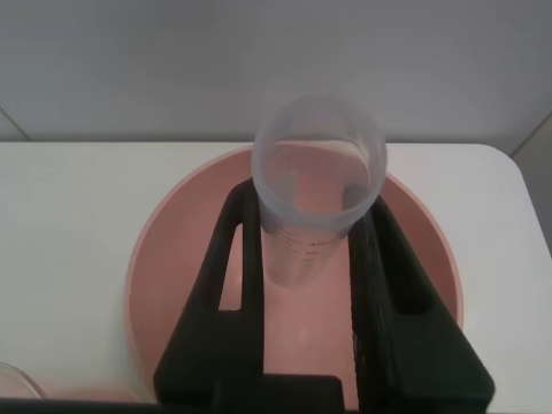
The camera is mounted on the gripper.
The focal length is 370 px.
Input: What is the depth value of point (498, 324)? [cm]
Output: About 22.8 cm.
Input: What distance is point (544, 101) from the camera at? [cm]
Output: About 25.8 cm.
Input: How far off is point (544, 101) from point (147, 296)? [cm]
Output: About 28.4 cm.
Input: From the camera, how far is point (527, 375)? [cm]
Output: About 21.4 cm.
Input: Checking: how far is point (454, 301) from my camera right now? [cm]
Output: About 16.1 cm.
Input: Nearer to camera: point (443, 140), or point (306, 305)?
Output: Point (306, 305).
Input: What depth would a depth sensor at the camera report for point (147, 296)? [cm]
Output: About 17.3 cm.
